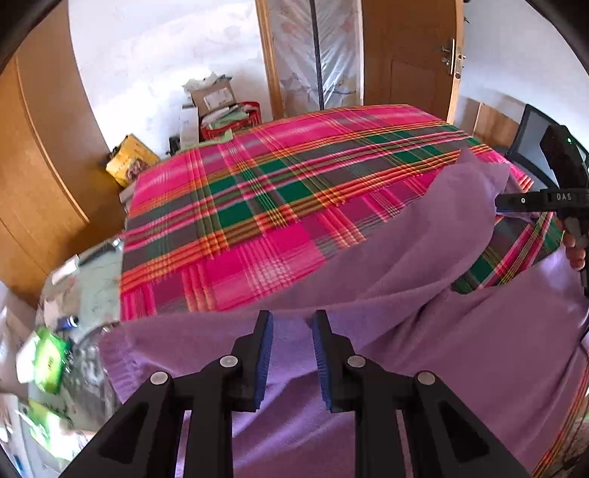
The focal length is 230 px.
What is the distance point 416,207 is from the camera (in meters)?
0.20

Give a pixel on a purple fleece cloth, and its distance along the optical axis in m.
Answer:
(371, 263), 0.181 m

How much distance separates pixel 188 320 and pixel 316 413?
104 millimetres

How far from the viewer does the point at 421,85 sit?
84.9 cm

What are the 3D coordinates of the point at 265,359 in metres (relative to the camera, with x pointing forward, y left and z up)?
(0.082, 0.012, -0.048)

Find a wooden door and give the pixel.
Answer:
[409, 52]

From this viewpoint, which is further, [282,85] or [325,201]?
[282,85]

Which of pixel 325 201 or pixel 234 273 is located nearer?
pixel 234 273

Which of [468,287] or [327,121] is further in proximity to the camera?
[327,121]

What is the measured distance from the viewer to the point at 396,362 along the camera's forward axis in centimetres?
13.0

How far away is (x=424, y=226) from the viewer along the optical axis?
0.18 m

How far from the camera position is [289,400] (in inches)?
4.75

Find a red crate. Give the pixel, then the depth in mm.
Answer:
(228, 109), 949 mm

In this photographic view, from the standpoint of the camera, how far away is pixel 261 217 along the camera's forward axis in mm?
254

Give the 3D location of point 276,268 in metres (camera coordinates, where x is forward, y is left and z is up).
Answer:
(0.207, 0.016, -0.027)

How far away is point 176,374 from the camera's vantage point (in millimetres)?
121

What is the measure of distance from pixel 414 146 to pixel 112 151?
4.269ft

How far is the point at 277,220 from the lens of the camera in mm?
248

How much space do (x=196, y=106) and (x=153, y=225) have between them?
915 millimetres

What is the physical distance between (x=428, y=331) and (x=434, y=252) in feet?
0.22
